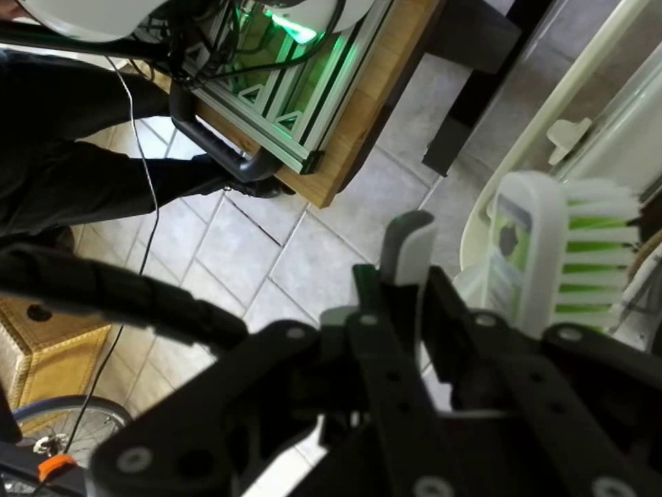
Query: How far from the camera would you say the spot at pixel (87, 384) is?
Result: 97.3 inches
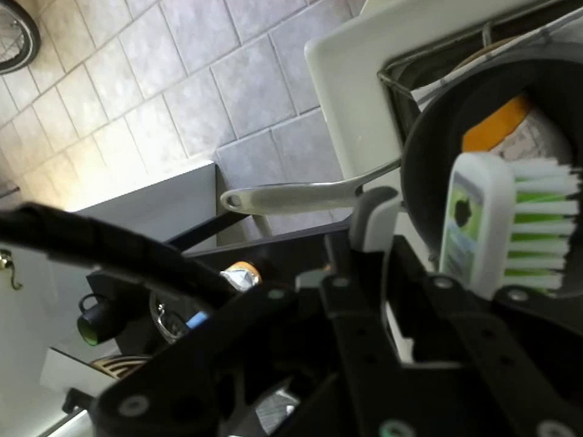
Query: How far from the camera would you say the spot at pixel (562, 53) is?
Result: 10.2 inches
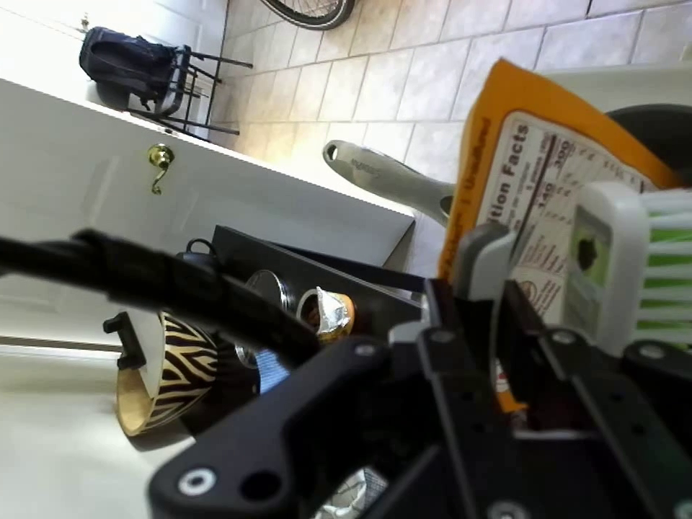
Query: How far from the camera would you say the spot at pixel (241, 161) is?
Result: 56.8 inches
